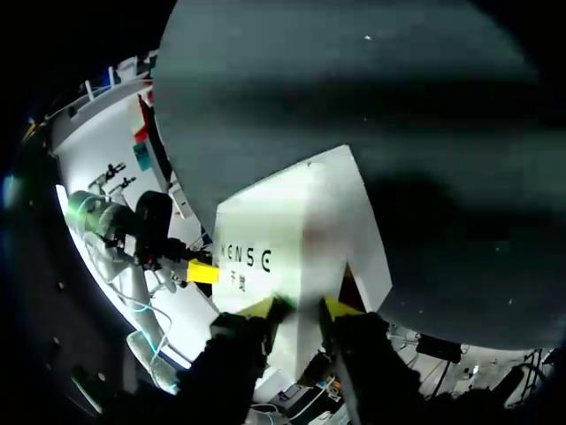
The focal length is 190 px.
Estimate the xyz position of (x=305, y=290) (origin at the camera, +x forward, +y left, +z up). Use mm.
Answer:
(108, -6, -39)

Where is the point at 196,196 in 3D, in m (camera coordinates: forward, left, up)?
(0.511, 0.305, 0.093)

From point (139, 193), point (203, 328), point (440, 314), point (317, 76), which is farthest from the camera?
point (203, 328)

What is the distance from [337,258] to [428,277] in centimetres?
9.0

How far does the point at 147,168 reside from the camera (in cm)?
156.1

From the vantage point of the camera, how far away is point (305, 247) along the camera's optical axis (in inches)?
4.26

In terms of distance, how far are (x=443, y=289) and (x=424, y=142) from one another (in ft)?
0.41

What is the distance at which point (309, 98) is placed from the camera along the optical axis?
4.54 inches

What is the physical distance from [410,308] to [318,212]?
0.15m

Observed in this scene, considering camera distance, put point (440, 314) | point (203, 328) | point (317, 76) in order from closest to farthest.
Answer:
point (317, 76)
point (440, 314)
point (203, 328)

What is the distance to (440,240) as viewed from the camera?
0.10 metres

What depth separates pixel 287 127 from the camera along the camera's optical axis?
146 millimetres

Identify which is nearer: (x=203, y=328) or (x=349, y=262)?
(x=349, y=262)

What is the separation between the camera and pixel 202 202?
49.5 centimetres

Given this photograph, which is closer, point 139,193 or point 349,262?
point 349,262

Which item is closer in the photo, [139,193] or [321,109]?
[321,109]

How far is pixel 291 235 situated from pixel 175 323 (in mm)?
3433

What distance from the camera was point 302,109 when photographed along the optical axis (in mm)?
125

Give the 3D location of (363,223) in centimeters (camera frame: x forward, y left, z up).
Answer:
(13.1, -5.0, 0.2)

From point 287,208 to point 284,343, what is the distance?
0.315 ft

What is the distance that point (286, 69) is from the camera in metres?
0.11

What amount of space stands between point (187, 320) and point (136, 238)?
3243 mm

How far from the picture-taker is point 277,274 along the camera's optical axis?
0.12 metres
